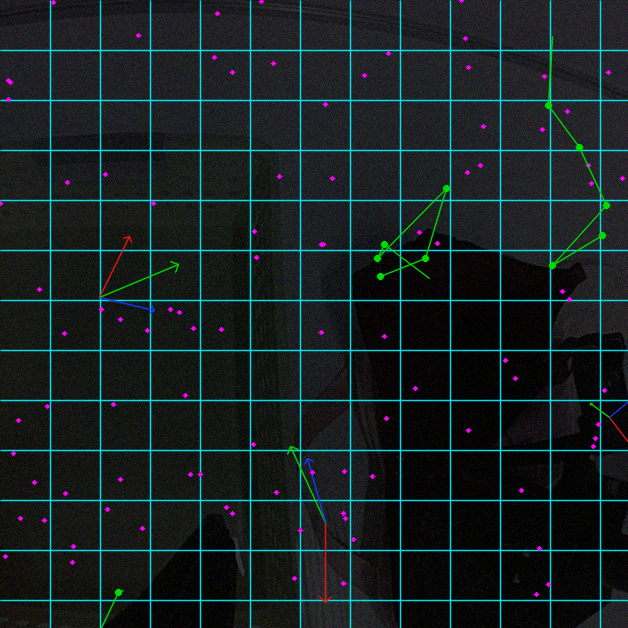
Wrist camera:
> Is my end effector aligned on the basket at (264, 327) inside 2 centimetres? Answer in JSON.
{"estimate": false}
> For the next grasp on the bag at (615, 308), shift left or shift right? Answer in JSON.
{"estimate": "right"}
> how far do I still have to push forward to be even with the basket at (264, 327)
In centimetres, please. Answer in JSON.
{"estimate_cm": 14.5}
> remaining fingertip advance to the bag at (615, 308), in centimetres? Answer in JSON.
{"estimate_cm": 27.8}
